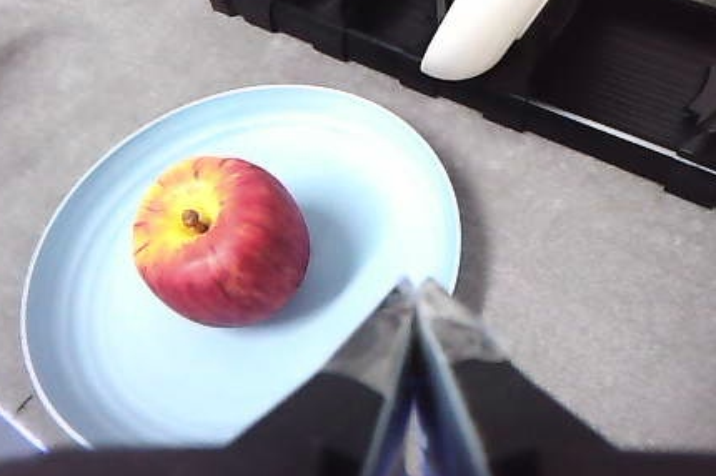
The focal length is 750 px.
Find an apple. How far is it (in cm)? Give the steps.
Pixel: (222, 238)
Opposite edges: (153, 185), (290, 299)
Apparent size = √((290 - 153)² + (299 - 185)²) = 178 px
True size ≈ 7.5 cm
Distance = focal length · true size / apparent size = 750 · 7.5 / 178 = 31.6 cm
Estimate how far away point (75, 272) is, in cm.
36.0
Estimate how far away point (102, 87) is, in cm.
45.1
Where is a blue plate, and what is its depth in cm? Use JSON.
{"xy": [353, 175], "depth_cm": 38.3}
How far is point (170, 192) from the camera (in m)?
0.312
